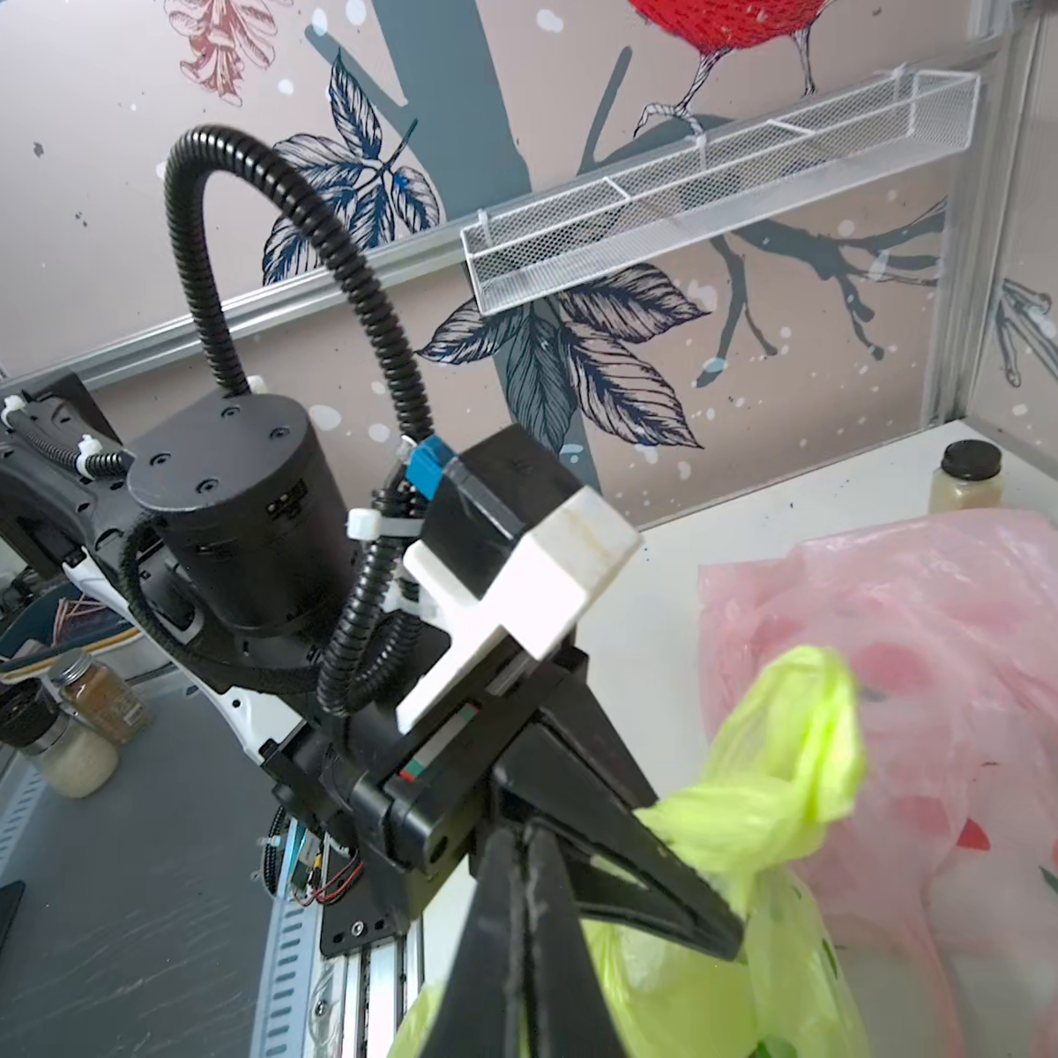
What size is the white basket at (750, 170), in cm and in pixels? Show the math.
Physical span ~ 45.1 cm
Edges: (469, 268), (977, 92)
Apparent span = sqrt((977 - 469)**2 + (268 - 92)**2) = 538 px
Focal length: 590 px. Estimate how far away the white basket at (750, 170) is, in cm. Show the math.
Distance from the camera = focal length * physical span / apparent span = 590 * 45.1 / 538 = 49.5 cm
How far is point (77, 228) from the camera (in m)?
0.540
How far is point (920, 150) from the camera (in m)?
0.523
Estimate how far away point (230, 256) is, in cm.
57.4
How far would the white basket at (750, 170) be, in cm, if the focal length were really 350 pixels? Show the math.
Distance from the camera = focal length * physical span / apparent span = 350 * 45.1 / 538 = 29.3 cm
